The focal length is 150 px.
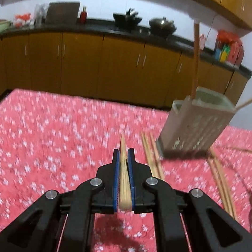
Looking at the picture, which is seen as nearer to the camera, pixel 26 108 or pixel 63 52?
pixel 26 108

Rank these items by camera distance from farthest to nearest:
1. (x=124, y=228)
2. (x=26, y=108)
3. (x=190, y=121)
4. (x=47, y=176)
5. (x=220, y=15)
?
(x=220, y=15), (x=26, y=108), (x=190, y=121), (x=47, y=176), (x=124, y=228)

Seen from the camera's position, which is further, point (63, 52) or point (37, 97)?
point (63, 52)

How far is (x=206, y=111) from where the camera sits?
0.722 feet

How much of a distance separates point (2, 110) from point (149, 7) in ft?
6.024

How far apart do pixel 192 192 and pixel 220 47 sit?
229.0cm

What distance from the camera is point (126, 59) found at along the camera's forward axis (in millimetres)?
1233

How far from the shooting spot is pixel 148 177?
8.7 centimetres

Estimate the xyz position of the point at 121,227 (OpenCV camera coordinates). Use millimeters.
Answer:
(-7, 149, 174)

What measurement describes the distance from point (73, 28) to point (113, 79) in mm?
630

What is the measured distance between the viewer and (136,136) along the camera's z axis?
33.0 centimetres

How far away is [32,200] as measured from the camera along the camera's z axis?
16.6 centimetres

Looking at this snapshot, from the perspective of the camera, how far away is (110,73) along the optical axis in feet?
4.290

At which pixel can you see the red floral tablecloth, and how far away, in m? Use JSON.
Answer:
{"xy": [42, 152], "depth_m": 0.239}

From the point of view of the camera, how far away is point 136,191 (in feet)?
0.250

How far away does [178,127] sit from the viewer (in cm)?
24.6

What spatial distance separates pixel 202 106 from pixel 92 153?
21.3cm

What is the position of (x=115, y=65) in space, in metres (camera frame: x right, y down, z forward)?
(-0.094, -0.556, 1.260)
